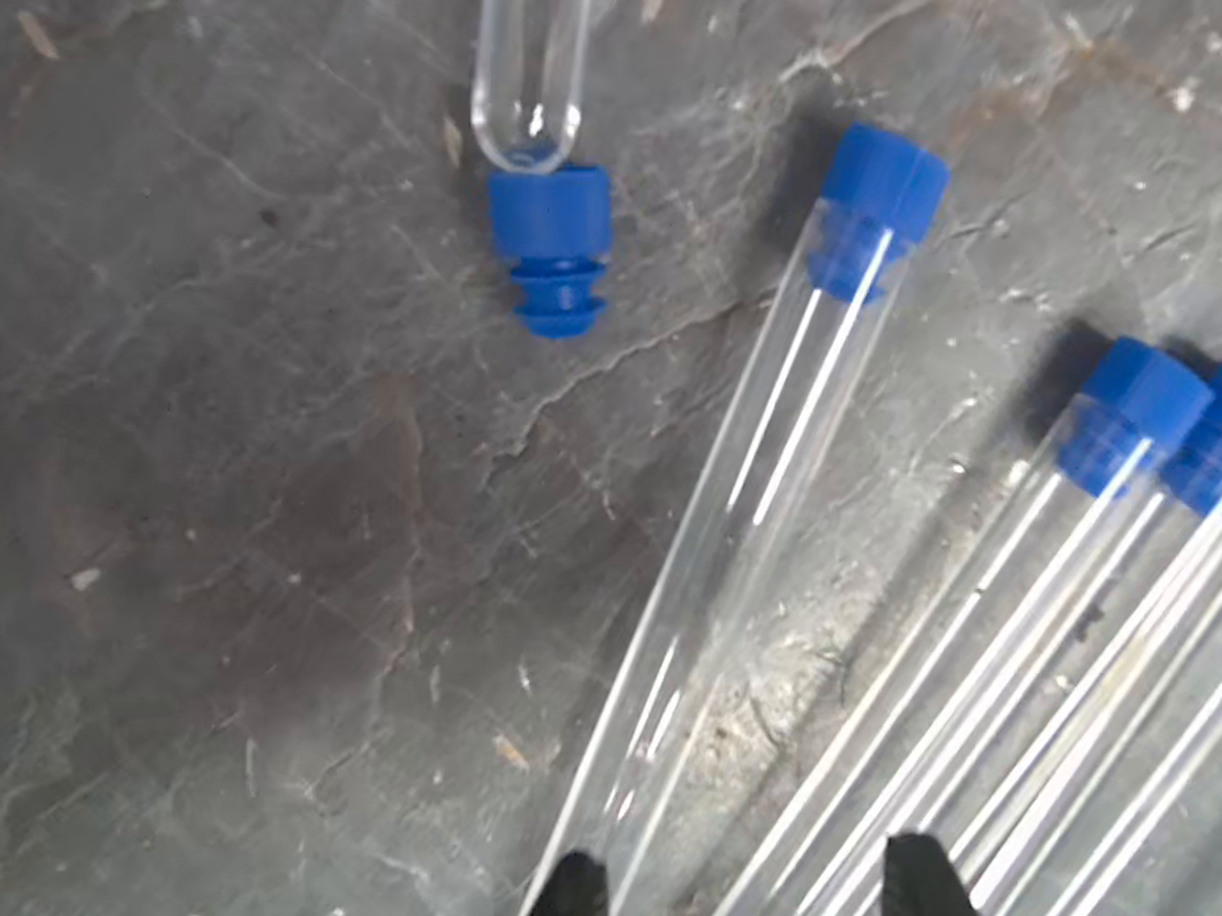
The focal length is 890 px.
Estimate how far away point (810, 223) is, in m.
0.128
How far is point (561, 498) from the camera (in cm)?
13.3
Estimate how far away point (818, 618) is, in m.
0.140
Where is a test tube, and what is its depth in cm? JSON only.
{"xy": [867, 229], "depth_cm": 11.7}
